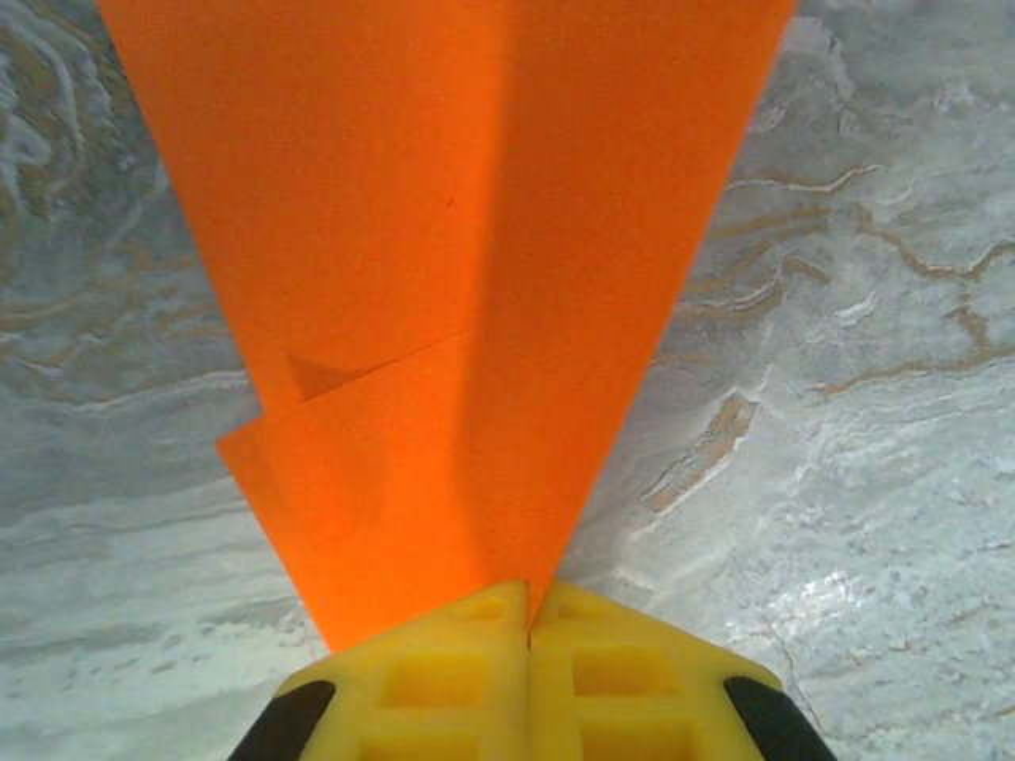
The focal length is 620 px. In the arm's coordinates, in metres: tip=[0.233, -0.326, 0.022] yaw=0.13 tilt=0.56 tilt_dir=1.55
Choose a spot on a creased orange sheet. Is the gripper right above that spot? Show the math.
Creased orange sheet: at (449, 198)
Spot straight below the gripper: (521, 607)
Error right in the picture ≈ -0.012 m
Error up in the picture ≈ 0.063 m
Picture right, in the arm's axes = (cos(yaw), sin(yaw)) = (cos(0.13), sin(0.13)) = (0.992, 0.130)
Picture up, in the arm's axes = (-sin(yaw), cos(yaw)) = (-0.130, 0.992)
Move = error right * picture right + error up * picture up = -0.012 * (0.992, 0.130) + 0.063 * (-0.130, 0.992) = (-0.020, 0.061) m
New position = tip + move = (0.233, -0.326) + (-0.020, 0.061) = (0.213, -0.265) m
Distance to move = sqrt((-0.020)^2 + 0.061^2) = 0.064 m
Lined up (within 0.02 m)? 0.064 >= 0.02, so no
